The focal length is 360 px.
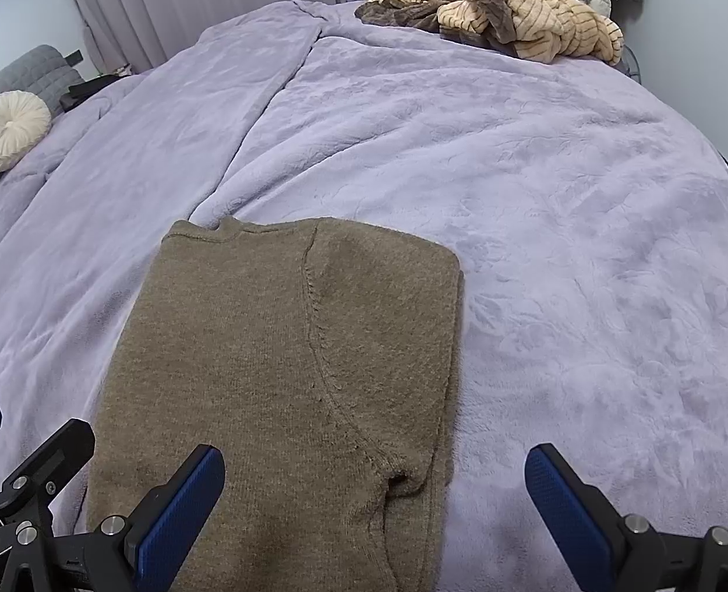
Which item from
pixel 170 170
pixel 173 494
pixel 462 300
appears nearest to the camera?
pixel 173 494

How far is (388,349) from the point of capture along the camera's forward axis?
180mm

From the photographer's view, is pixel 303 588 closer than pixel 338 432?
Yes

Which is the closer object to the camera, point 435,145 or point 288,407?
point 288,407

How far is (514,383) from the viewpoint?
196 mm

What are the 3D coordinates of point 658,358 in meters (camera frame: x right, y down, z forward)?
(0.207, 0.035, 0.186)

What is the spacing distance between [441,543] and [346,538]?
45 mm

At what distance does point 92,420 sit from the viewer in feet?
0.715

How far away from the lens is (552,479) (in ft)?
0.277

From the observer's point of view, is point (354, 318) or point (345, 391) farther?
point (354, 318)

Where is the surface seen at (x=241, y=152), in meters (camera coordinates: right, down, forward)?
(-0.156, -0.188, 0.419)

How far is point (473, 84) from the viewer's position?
1.362ft

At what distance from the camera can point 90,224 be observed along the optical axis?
37.8cm

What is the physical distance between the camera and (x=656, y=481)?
136 millimetres

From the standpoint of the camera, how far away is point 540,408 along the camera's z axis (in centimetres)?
18.2

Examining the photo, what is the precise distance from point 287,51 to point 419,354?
778 mm

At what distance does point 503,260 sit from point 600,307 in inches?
3.28

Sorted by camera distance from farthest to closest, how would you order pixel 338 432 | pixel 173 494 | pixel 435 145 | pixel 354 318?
1. pixel 435 145
2. pixel 354 318
3. pixel 338 432
4. pixel 173 494

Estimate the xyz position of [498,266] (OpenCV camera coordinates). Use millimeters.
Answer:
(101, -24, 258)

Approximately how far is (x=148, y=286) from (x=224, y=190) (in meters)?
0.170

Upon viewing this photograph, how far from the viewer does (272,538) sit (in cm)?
13.1

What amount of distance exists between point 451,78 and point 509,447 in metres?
0.472

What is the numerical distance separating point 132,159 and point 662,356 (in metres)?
0.681
